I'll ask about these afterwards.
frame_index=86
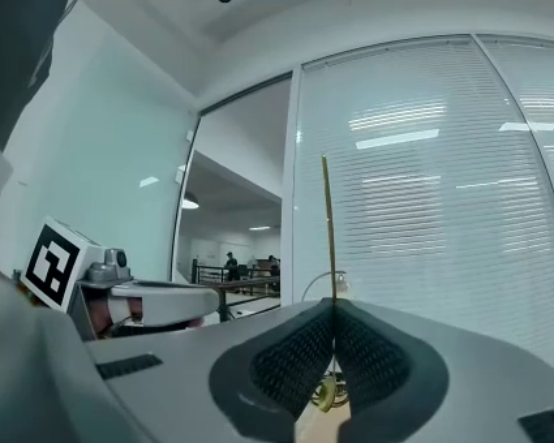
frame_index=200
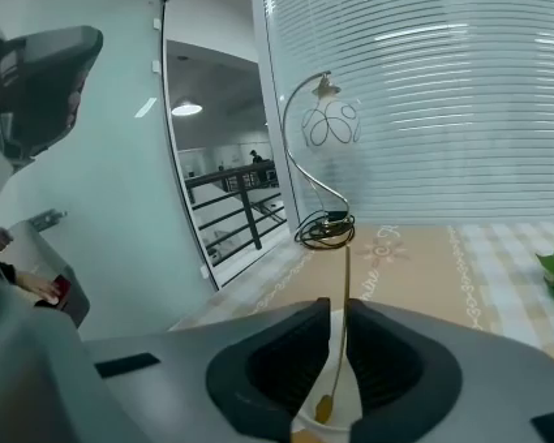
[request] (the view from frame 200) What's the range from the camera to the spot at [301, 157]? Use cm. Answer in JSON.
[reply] {"result_cm": 60.7}
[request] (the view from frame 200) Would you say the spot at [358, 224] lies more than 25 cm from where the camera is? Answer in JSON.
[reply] {"result": true}
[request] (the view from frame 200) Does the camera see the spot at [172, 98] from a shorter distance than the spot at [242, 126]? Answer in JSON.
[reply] {"result": true}
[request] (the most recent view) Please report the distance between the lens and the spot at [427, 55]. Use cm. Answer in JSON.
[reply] {"result_cm": 27.5}
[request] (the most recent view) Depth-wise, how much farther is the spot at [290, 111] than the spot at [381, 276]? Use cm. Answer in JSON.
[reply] {"result_cm": 26.8}
